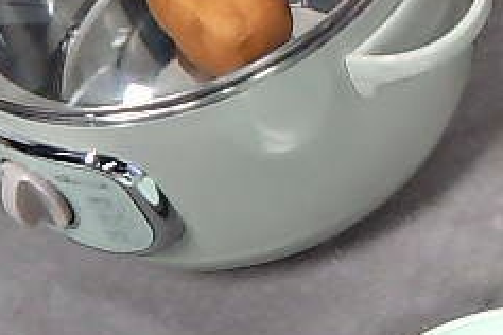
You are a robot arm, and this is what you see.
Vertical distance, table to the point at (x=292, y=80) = 126 millimeters
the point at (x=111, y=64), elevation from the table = 38 millimeters
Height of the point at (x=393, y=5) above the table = 121 millimeters
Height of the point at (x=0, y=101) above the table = 128 millimeters
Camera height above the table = 392 millimeters
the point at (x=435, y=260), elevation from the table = 0 millimeters
